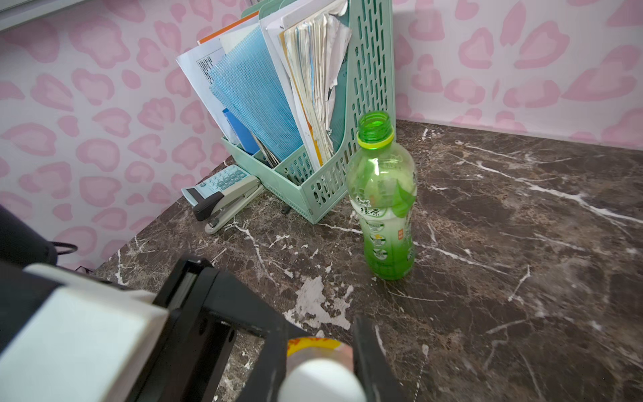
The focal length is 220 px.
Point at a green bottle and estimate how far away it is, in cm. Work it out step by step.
Pixel: (382, 182)
Opposite edges: (349, 196), (416, 194)
Size in pixels = √((416 − 349)² + (196 − 194)²) = 67 px
Real size ≈ 6.2 cm
Distance = focal length × real size ÷ size in pixels = 220 × 6.2 ÷ 67 = 20.4 cm
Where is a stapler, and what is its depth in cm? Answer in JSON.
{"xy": [224, 193], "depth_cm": 48.1}
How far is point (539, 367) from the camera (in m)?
0.22
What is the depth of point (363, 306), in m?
0.31
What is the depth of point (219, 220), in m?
0.49
